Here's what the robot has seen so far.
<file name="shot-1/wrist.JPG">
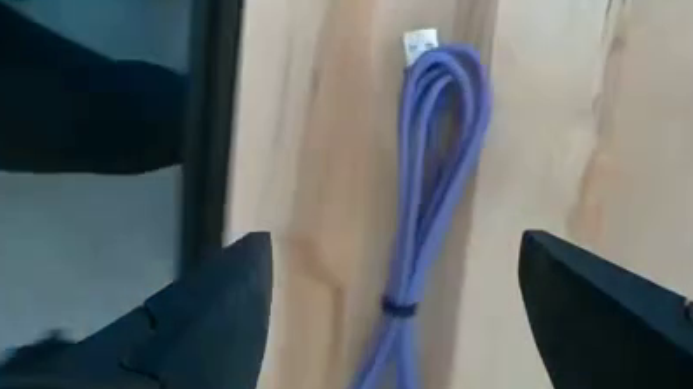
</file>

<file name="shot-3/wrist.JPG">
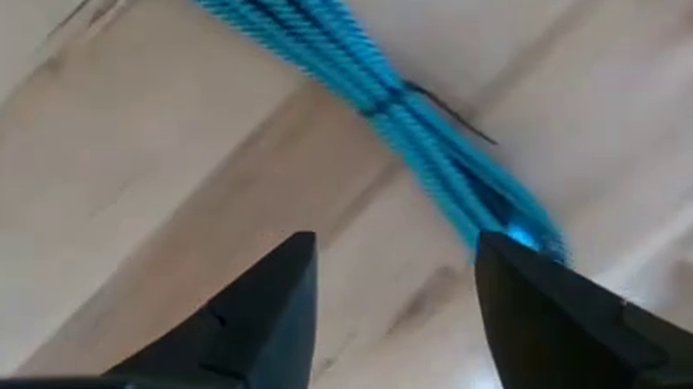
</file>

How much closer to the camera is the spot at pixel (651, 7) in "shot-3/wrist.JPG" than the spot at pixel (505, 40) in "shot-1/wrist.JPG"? 40 mm
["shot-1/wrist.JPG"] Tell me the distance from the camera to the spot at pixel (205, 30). 220 mm
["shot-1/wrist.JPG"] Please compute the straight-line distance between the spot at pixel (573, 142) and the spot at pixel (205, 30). 145 mm
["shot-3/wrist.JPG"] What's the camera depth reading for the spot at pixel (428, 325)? 195 mm
